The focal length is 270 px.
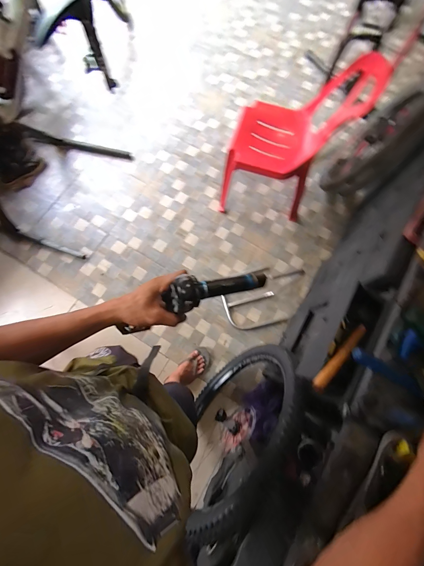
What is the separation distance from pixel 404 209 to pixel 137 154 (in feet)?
5.005

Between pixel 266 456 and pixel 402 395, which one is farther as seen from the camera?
pixel 266 456

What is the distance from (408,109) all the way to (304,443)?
180.8 centimetres

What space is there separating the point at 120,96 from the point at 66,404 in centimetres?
211.6

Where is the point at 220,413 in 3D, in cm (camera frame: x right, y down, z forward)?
(3.1, 48.5, 98.8)

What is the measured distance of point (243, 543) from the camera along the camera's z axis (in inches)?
26.58

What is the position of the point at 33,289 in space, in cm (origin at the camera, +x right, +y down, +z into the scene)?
(-101.5, 3.5, 151.0)

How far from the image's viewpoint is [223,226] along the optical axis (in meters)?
1.577

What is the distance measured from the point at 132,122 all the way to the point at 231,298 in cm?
131.2

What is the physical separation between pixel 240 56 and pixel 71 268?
1949mm

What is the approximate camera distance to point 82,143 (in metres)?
1.712

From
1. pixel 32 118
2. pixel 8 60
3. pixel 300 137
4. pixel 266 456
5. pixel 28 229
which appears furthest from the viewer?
pixel 32 118

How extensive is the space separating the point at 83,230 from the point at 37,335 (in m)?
1.347

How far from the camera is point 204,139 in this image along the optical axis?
1.794m

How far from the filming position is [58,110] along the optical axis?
182.1 cm

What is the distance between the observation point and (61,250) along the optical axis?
1496 millimetres

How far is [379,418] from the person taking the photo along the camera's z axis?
1.691 ft

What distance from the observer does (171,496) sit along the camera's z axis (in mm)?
285

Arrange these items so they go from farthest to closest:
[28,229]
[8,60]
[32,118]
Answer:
[32,118] > [28,229] > [8,60]

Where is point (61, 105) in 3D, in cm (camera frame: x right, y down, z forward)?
(-102.0, -120.2, 180.0)

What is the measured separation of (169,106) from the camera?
1.732 metres

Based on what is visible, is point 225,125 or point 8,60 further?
point 225,125

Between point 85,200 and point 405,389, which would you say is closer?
point 405,389
